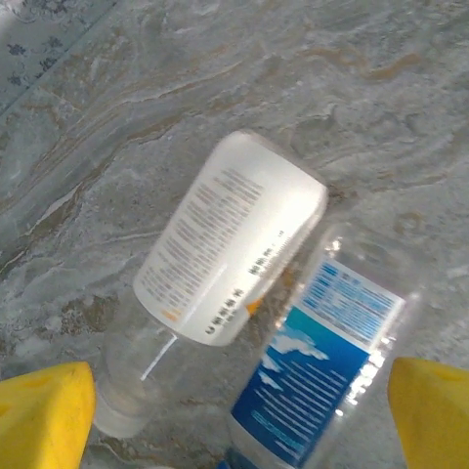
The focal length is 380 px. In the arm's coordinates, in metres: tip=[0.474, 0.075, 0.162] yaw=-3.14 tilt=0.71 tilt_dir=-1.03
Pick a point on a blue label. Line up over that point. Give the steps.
Blue label: pixel (318, 352)
Spot straight below the gripper: (317, 339)
Error right in the image ≈ 0.000 m
Error up in the image ≈ -0.006 m
Image right, in the arm's axes = (cos(yaw), sin(yaw)) = (cos(-3.14), sin(-3.14)) = (-1.000, -0.002)
Image up, in the arm's axes = (-sin(yaw), cos(yaw)) = (0.002, -1.000)
Move = error right × image right + error up × image up = 0.000 × (-1.000, -0.002) + (-0.006) × (0.002, -1.000) = (0.000, 0.006) m
New position = tip + move = (0.474, 0.075) + (0.000, 0.006) = (0.474, 0.081) m
Distance to move = √(0.000² + 0.006²) = 0.006 m
Already lined up (within 0.02 m)? 0.006 < 0.02, so yes
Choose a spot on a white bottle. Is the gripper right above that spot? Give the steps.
White bottle: pixel (252, 205)
Spot straight below the gripper: (317, 339)
Error right in the image ≈ -0.025 m
Error up in the image ≈ 0.061 m
Image right, in the arm's axes = (cos(yaw), sin(yaw)) = (cos(-3.14), sin(-3.14)) = (-1.000, -0.002)
Image up, in the arm's axes = (-sin(yaw), cos(yaw)) = (0.002, -1.000)
Move = error right × image right + error up × image up = -0.025 × (-1.000, -0.002) + 0.061 × (0.002, -1.000) = (0.025, -0.061) m
New position = tip + move = (0.474, 0.075) + (0.025, -0.061) = (0.499, 0.014) m
Distance to move = √(0.025² + (-0.061)²) = 0.066 m
Lined up (within 0.02 m)? 0.066 ≥ 0.02, so no
